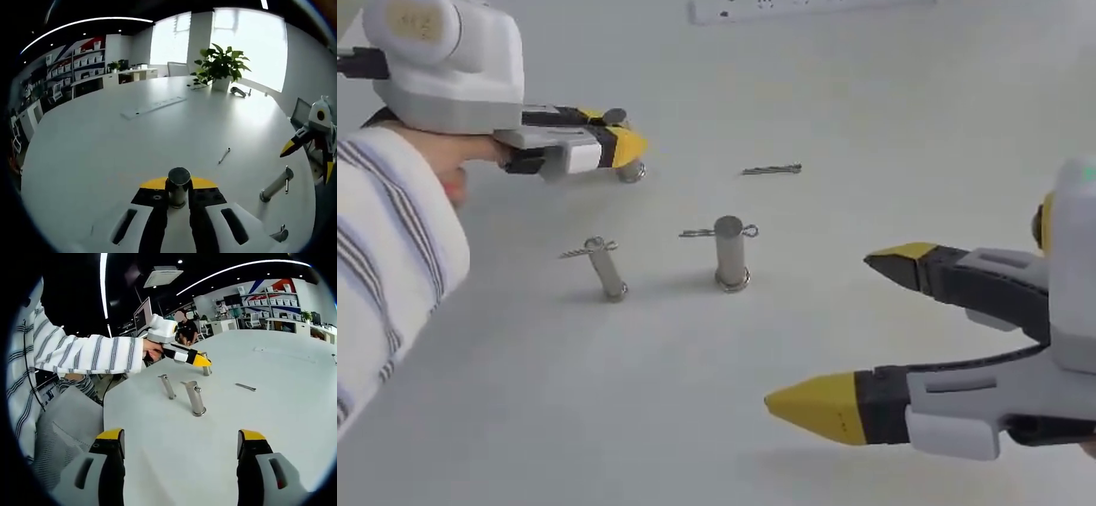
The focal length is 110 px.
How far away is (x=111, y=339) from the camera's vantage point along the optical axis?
0.24 meters

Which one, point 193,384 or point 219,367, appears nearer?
point 193,384

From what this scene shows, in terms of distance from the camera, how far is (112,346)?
24.6 cm

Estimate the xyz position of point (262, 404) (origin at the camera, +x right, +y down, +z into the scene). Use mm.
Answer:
(156, 40, 155)

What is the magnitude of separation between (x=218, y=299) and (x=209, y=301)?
0.50 meters

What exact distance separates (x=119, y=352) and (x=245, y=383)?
1.041ft

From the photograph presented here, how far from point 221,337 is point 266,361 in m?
0.51

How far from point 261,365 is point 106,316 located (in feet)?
15.40

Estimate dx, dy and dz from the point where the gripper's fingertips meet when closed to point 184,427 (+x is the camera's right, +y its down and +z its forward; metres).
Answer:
(0.010, 0.017, 0.056)

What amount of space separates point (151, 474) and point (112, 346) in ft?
0.95

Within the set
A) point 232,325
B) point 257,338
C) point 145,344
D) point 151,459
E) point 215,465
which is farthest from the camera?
point 232,325

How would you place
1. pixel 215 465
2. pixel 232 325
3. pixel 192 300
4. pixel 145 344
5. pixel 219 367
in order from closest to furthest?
pixel 215 465, pixel 145 344, pixel 219 367, pixel 232 325, pixel 192 300

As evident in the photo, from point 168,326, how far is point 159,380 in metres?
0.20

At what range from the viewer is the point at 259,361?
0.907ft

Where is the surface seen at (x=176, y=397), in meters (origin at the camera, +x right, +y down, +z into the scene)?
(0.002, 0.037, 0.268)

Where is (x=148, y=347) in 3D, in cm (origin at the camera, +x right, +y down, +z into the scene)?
(-7.3, -9.3, 27.9)

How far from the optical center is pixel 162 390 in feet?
1.07

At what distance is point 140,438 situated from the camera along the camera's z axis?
7.36 inches

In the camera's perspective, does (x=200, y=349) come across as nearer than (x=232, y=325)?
Yes

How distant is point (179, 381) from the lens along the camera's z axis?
0.34 meters

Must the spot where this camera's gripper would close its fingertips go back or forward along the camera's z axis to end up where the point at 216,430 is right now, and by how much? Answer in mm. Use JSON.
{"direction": "forward", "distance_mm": 30}

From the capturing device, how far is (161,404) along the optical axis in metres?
0.26

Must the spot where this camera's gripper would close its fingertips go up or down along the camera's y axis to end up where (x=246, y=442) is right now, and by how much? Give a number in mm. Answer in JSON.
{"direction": "up", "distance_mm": 19}

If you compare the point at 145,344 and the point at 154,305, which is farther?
the point at 154,305

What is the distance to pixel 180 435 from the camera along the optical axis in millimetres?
169

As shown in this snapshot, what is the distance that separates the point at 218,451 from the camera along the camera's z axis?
123mm

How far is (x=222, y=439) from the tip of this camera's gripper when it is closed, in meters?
0.07
